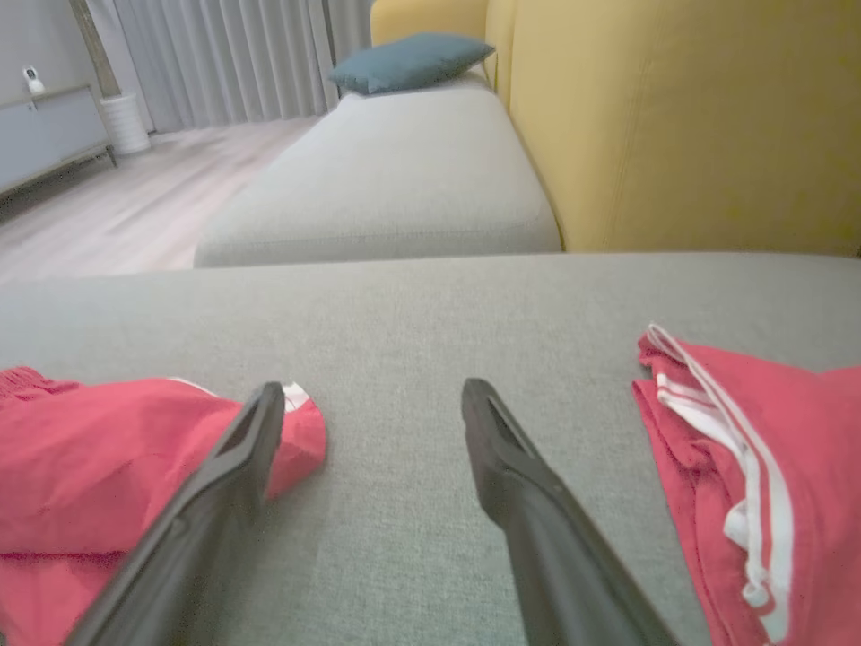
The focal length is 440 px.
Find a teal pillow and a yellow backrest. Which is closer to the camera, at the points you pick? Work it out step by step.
Teal pillow: pixel (420, 61), depth ~ 147.0 cm
Yellow backrest: pixel (718, 117), depth ~ 41.4 cm
Compare the depths: 41.4 < 147.0
Answer: yellow backrest
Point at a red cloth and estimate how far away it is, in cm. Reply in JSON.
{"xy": [17, 483], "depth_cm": 18.0}
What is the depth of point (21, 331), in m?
0.429
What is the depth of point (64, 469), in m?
0.183
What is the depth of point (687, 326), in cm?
30.1
